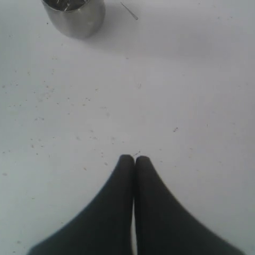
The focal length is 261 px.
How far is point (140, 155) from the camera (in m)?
0.357
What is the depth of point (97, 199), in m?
0.081
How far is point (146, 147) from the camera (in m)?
0.363
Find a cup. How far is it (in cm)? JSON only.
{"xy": [73, 16], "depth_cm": 33.2}
